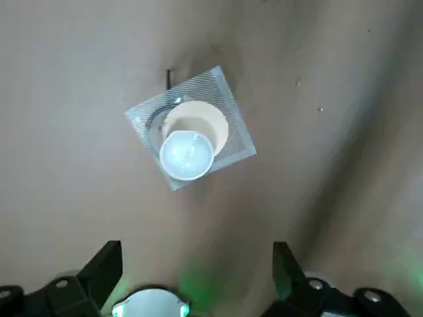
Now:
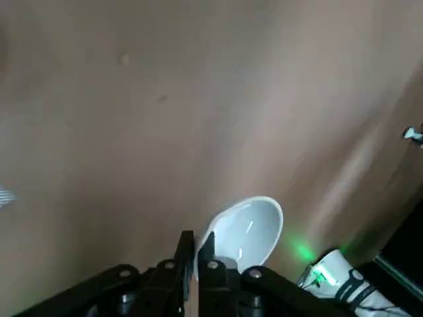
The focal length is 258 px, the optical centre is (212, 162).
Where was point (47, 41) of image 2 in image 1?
[258, 73]
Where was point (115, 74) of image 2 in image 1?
[291, 91]
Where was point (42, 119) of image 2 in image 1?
[244, 118]
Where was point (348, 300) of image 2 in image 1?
out of view
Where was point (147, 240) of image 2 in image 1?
[285, 219]
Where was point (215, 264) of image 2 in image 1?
on the gripper
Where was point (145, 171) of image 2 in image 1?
[295, 162]
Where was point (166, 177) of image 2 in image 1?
[309, 169]
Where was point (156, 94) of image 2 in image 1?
[314, 105]
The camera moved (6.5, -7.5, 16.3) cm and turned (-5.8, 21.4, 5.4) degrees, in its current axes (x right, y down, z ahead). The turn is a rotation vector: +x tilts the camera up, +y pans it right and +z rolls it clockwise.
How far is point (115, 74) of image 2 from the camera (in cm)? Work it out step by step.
Match in image 1: (291, 91)
Lens distortion: small
Without the rotation = (291, 91) rotated by (5.8, -21.4, -5.4) degrees = (185, 62)
Parallax in x = 185 - 115 = 70 px
Pixels from centre = 185 - 212 = -27 px
Depth = (focal length × move right - pixels from centre × move ahead) / parallax = (258 × 6.5 - (-27) × 16.3) / 70 = (1677 - (-440.1)) / 70 = 2117.1 / 70 = 30.2 cm
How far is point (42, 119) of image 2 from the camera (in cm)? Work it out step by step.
Match in image 1: (244, 118)
Lens distortion: small
Without the rotation = (244, 118) rotated by (5.8, -21.4, -5.4) degrees = (140, 90)
Parallax in x = 140 - 42 = 98 px
Pixels from centre = 140 - 212 = -72 px
Depth = (focal length × move right - pixels from centre × move ahead) / parallax = (258 × 6.5 - (-72) × 16.3) / 98 = (1677 - (-1173.6)) / 98 = 2850.6 / 98 = 29.1 cm
